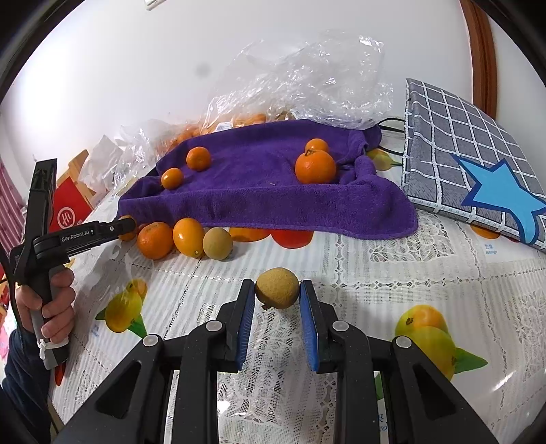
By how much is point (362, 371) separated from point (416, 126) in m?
0.29

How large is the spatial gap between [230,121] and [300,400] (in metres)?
0.47

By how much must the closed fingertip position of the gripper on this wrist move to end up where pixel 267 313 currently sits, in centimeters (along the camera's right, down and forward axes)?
(-0.7, 1.8, 0.8)

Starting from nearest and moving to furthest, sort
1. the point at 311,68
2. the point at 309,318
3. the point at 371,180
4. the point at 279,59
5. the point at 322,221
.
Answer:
the point at 309,318
the point at 371,180
the point at 322,221
the point at 311,68
the point at 279,59

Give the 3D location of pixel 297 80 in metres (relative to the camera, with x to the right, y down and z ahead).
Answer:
(0.039, -0.295, 0.331)

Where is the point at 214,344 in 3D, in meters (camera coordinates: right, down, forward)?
(-0.024, 0.043, 0.071)

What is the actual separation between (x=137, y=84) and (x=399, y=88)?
2.484ft

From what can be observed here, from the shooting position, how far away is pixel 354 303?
5.07 inches

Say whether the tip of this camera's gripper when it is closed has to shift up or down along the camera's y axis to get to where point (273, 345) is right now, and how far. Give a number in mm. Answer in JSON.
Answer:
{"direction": "down", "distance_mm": 34}

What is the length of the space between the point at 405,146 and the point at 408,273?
0.594 ft

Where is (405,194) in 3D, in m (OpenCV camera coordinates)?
(0.122, -0.036, 0.170)

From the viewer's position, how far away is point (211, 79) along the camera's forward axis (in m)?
0.43

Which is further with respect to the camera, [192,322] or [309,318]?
[192,322]

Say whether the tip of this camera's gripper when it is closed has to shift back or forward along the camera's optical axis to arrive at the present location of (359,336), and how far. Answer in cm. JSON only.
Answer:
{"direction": "back", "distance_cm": 6.0}

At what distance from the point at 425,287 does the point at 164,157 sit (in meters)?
0.42

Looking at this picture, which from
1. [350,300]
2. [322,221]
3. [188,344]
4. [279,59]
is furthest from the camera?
[279,59]

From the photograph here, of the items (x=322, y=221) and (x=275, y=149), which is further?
(x=275, y=149)

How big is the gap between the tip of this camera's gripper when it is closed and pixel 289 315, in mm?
21

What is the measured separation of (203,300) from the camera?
15.4 cm

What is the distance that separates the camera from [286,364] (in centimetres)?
10.8

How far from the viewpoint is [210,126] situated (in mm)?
439

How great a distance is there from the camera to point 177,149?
1.170ft

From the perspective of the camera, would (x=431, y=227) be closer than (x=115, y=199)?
Yes

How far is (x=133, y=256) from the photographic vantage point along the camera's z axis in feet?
0.69

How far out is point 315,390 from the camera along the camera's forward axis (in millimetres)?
92

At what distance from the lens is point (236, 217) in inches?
7.86

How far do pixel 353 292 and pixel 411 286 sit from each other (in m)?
0.04
